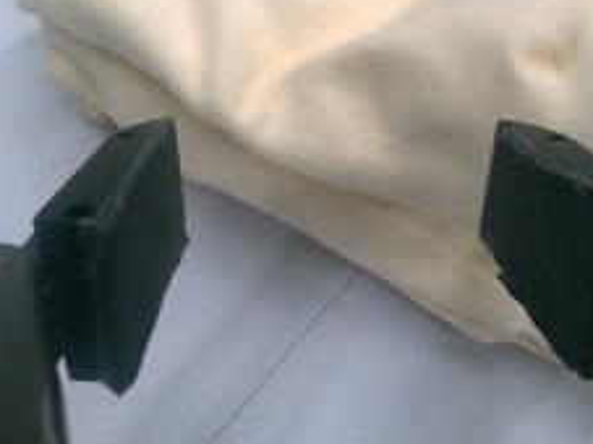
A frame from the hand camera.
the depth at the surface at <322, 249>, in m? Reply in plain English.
Measured from the camera, the surface at <322, 249> is 0.173 metres away.
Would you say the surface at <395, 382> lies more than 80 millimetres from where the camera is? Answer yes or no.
Yes
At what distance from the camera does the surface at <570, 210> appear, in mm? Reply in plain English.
Relative to the camera, the surface at <570, 210> sits at a depth of 88 millimetres.
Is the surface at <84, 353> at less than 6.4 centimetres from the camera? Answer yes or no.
No
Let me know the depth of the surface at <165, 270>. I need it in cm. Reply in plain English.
Looking through the camera, the surface at <165, 270> is about 10.4 centimetres away.
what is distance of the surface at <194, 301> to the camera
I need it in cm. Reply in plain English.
From the lens, the surface at <194, 301> is about 15.9 centimetres away.
